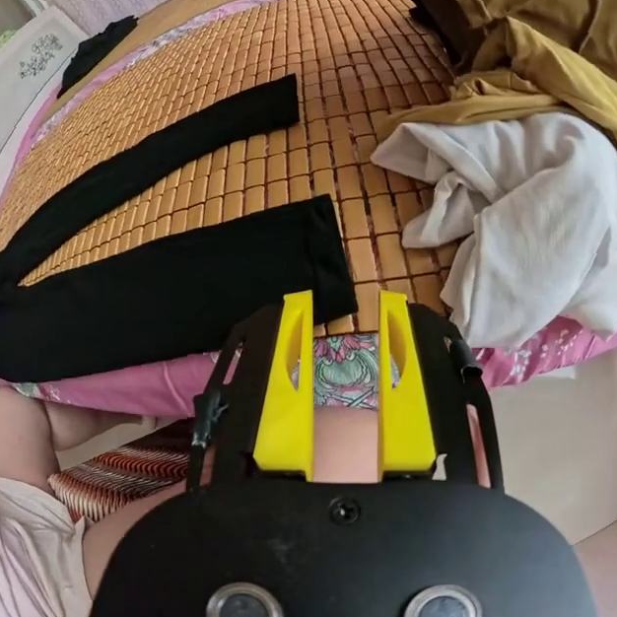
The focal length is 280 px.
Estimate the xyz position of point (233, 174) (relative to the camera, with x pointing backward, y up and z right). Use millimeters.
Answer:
(-327, 169, -100)

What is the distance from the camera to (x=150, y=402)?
1.079ft

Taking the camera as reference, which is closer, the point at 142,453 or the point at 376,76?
the point at 376,76

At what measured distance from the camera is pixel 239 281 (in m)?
0.287

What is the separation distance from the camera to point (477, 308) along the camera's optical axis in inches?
7.08

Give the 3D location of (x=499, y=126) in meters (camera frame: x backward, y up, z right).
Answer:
(-0.170, 0.156, 0.160)

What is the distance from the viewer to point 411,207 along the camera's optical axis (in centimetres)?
25.8

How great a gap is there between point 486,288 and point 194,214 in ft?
1.093

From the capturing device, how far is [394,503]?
0.149 feet

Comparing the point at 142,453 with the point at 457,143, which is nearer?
the point at 457,143

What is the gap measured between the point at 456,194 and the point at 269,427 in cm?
23.9

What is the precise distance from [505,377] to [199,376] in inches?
12.72

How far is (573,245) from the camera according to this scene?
13.8cm

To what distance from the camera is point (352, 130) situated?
0.299 meters

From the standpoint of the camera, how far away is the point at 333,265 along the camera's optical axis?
10.28 inches

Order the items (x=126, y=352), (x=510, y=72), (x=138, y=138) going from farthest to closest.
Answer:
(x=138, y=138), (x=126, y=352), (x=510, y=72)

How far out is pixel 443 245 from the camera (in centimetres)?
24.1

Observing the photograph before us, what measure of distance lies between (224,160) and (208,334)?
0.233 metres

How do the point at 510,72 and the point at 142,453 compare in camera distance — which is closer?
the point at 510,72

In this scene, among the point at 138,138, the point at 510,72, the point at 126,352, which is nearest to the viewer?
the point at 510,72

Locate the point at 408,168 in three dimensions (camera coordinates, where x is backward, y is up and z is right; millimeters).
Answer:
(-254, 146, 102)

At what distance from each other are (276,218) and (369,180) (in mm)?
109

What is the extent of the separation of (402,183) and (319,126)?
141 millimetres
